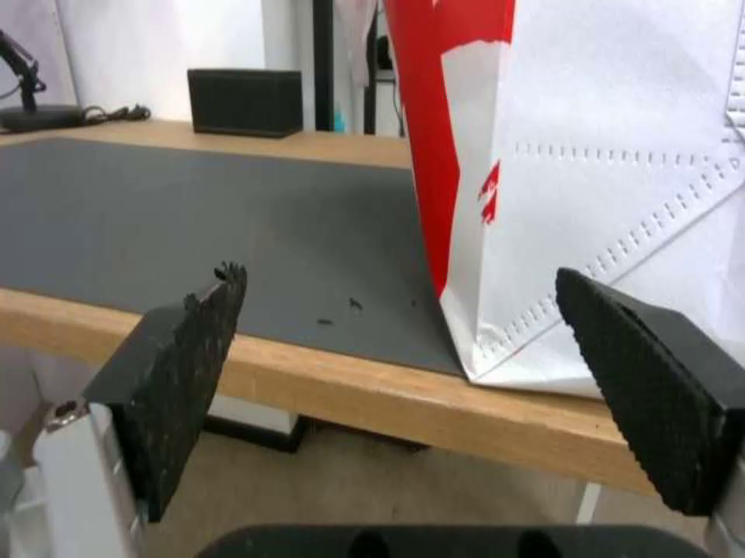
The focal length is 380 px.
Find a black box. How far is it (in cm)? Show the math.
Position in the image: (233, 101)
Edge pixels: (191, 101), (301, 104)
Apparent size = √((301 − 191)² + (104 − 101)²) = 110 px
Actual size ≈ 22.5 cm
Distance from the camera = focal length × actual size ÷ apparent size = 380 × 22.5 ÷ 110 = 77.7 cm
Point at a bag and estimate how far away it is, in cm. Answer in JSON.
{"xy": [575, 126], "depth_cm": 18.0}
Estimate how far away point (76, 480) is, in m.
0.06
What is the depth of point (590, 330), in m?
0.11
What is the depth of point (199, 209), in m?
0.43
